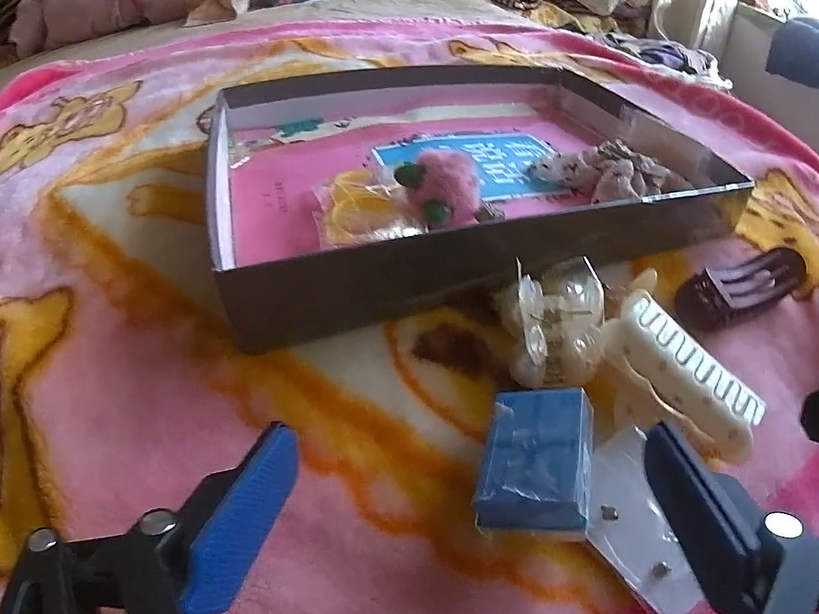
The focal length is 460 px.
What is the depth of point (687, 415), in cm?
14.9
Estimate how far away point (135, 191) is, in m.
0.229
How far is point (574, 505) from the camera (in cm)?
11.0
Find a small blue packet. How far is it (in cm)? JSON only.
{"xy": [533, 483], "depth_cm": 11.7}
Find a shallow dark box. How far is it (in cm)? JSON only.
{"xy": [320, 293], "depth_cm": 15.7}
